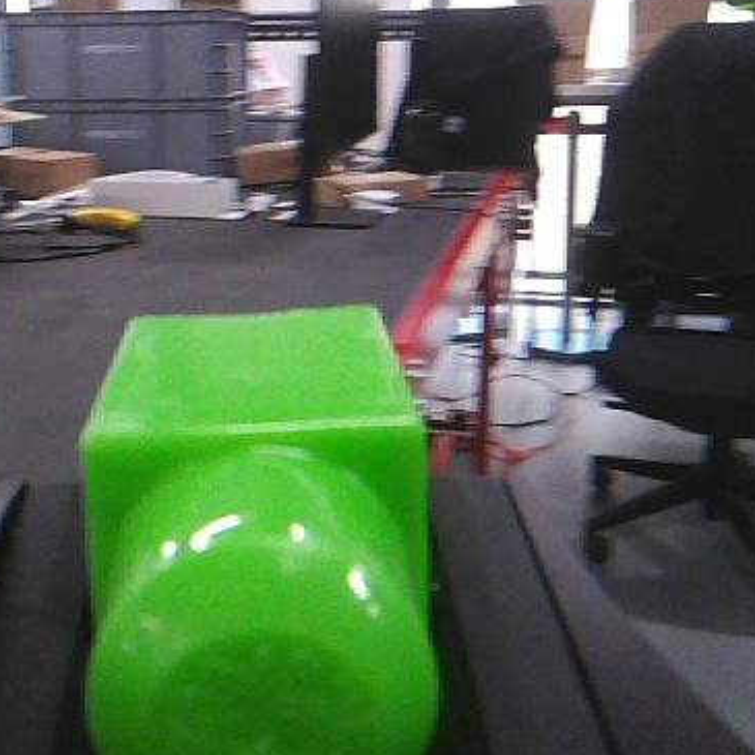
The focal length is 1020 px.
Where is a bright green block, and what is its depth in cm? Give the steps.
Pixel: (255, 443)
Edges: (91, 556), (426, 550)
Apparent size = sqrt((426 - 91)^2 + (556 - 550)^2) = 335 px
Real size ≈ 3.1 cm
Depth = focal length * real size / apparent size = 1020 * 3.1 / 335 = 9.4 cm
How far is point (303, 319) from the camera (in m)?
0.124
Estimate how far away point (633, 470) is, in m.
2.476
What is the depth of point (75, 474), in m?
0.829
